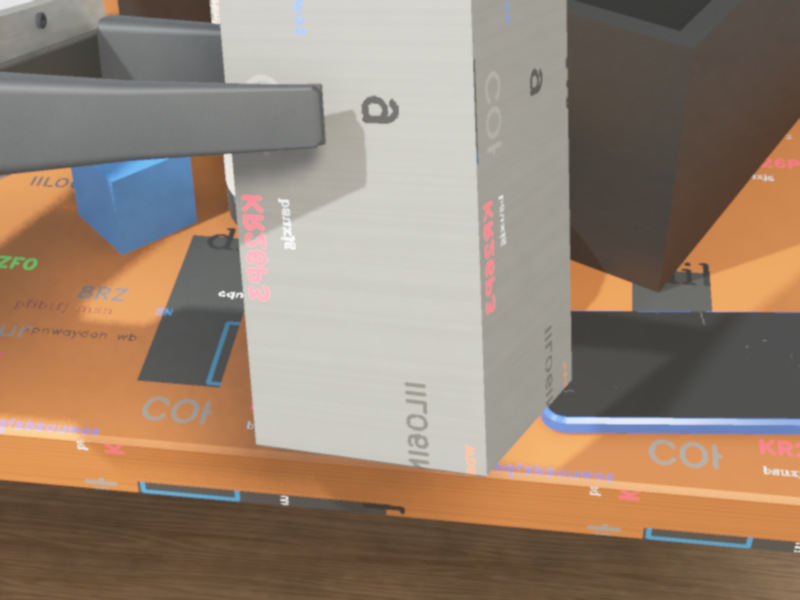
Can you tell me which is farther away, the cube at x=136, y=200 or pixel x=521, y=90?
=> cube at x=136, y=200
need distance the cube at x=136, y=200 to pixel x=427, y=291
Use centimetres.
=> 30.2
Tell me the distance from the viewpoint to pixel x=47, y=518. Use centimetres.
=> 139.8
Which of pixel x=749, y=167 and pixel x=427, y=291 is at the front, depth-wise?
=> pixel x=427, y=291
